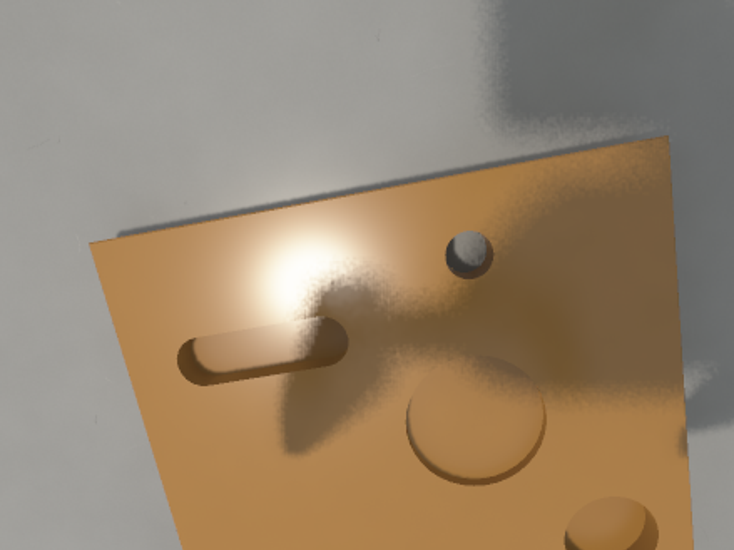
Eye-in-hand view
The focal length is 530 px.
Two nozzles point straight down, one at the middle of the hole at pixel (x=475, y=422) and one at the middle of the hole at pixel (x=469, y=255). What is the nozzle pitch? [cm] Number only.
5.2
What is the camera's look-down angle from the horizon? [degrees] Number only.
81
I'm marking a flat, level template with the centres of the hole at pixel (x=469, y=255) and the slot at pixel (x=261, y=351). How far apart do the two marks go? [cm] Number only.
6.9
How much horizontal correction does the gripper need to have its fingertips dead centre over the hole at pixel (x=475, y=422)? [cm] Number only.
1.6
